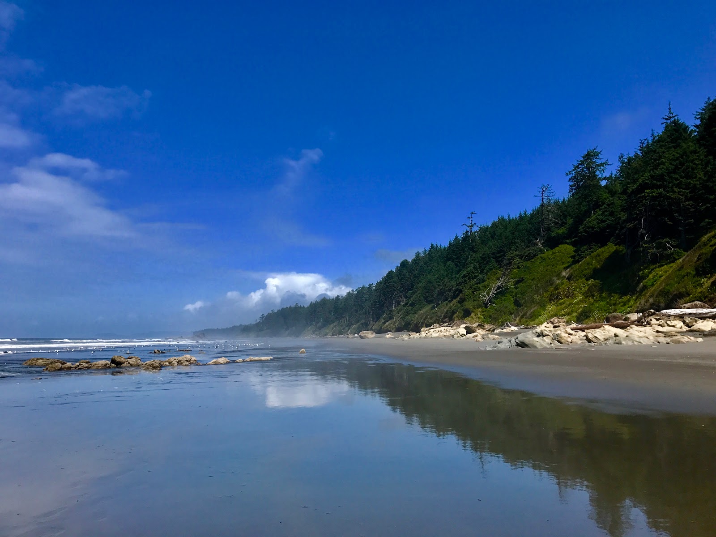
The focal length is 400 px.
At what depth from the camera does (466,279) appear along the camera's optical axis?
72.9m

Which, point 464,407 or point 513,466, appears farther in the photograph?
point 464,407

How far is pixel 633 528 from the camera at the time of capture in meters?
3.62

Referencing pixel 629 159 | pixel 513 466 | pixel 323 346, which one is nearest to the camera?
pixel 513 466

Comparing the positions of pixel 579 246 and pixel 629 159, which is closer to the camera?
pixel 579 246

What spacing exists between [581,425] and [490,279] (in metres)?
59.7

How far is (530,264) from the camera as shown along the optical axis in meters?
59.2

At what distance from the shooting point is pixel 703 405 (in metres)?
7.95

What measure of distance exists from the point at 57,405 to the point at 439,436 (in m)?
11.2

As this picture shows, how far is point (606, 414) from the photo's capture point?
7906mm

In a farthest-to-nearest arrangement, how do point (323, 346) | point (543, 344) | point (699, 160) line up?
point (323, 346), point (699, 160), point (543, 344)

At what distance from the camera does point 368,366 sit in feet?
69.0

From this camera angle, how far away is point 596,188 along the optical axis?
6241 centimetres

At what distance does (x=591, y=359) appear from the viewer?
15422 mm

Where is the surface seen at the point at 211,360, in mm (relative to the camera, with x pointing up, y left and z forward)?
(-6479, 10294, 28062)

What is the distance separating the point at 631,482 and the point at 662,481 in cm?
34

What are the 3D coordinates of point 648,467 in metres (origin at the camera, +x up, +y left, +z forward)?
(-2.52, -3.66, 5.03)

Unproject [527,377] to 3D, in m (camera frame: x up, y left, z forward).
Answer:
(-3.68, -5.74, 13.49)

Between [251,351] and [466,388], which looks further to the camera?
[251,351]

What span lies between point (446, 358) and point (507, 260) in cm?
4666

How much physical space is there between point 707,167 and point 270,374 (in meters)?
36.1

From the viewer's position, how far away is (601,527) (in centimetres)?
371

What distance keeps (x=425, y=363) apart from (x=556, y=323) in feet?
51.9
